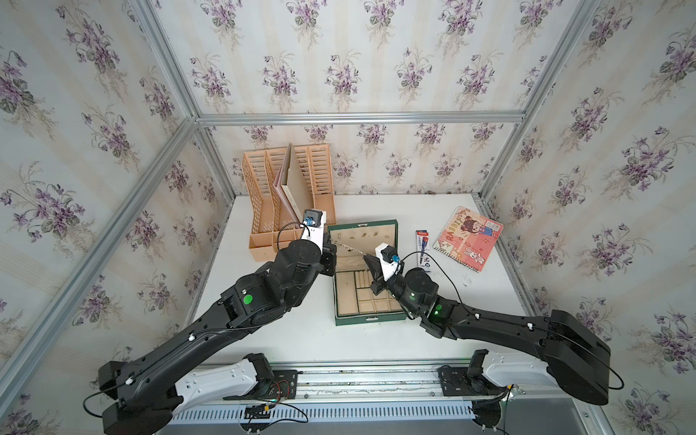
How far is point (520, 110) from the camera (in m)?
0.97
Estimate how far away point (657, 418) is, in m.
0.59
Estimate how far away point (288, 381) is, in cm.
74.6
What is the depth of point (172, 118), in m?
0.86
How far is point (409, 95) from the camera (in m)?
0.94
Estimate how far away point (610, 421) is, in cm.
69.6
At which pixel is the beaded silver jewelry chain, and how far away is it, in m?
(351, 240), 0.885 m
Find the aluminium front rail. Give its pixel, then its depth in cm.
(386, 380), 76.4 cm
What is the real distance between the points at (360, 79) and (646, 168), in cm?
80.3
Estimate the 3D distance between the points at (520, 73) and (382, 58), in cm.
46.1
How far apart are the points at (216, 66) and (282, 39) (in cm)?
23.5
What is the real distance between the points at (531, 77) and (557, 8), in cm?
18.4
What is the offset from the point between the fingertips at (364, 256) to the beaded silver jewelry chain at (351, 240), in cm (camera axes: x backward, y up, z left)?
-13.2, 3.4, 3.6
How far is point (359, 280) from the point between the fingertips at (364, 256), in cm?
18.0
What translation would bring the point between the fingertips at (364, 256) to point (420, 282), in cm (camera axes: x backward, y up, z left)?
17.2, -3.5, -11.2
